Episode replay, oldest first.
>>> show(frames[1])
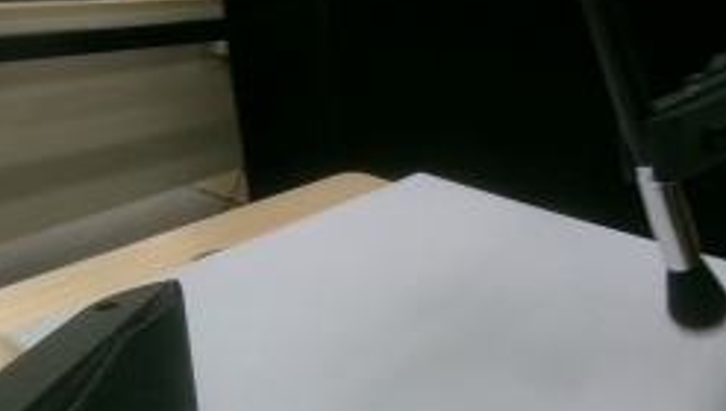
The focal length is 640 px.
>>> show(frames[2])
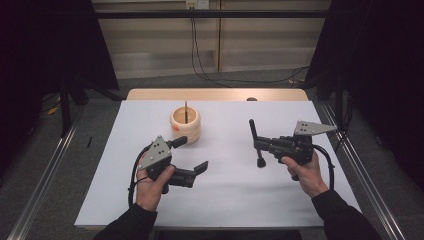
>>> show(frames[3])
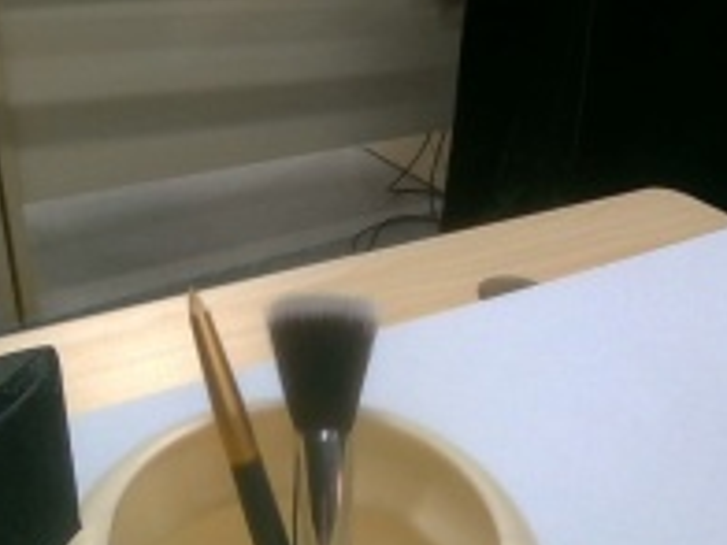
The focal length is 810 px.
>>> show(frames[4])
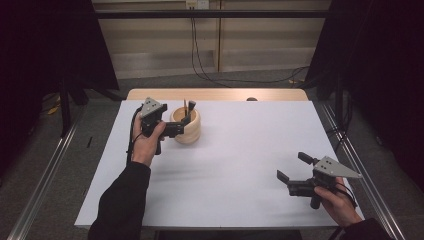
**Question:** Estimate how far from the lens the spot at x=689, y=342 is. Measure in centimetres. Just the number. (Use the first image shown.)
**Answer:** 39.3

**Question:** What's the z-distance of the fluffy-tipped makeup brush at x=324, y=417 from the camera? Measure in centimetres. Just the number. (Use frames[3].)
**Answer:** 17.7

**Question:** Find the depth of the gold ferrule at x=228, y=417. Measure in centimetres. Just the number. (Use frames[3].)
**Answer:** 18.1

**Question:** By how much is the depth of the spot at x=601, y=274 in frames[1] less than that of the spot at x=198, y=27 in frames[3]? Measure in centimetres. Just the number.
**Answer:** 99.1

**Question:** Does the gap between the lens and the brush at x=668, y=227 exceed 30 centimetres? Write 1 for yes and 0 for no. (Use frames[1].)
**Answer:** 0

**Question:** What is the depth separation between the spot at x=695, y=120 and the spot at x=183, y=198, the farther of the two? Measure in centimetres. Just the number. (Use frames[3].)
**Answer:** 43.7

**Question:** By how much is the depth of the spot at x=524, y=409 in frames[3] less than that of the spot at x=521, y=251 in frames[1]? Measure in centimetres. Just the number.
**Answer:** 16.1

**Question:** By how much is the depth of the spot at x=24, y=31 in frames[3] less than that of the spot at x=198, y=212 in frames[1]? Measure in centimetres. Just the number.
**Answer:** 82.5

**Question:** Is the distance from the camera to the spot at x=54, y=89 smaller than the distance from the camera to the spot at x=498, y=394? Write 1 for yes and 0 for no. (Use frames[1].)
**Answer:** 0

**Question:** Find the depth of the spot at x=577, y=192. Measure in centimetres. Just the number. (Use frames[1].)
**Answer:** 114.9

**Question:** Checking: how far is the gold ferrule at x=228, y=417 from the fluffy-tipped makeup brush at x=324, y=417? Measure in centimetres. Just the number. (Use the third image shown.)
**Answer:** 2.2

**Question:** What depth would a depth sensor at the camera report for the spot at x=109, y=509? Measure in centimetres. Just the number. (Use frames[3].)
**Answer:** 15.6

